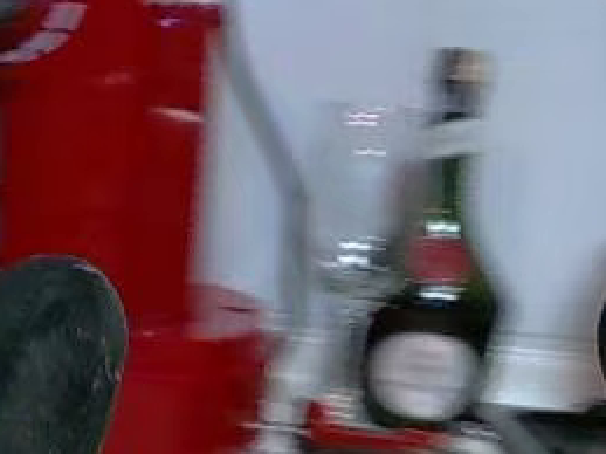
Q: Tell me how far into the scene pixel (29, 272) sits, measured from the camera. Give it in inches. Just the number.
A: 3.5
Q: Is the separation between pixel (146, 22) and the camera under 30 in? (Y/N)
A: Y
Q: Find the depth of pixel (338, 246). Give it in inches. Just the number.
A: 21.7
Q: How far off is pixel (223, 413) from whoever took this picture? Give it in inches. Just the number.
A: 19.0
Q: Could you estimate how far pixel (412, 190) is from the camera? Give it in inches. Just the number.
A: 23.2
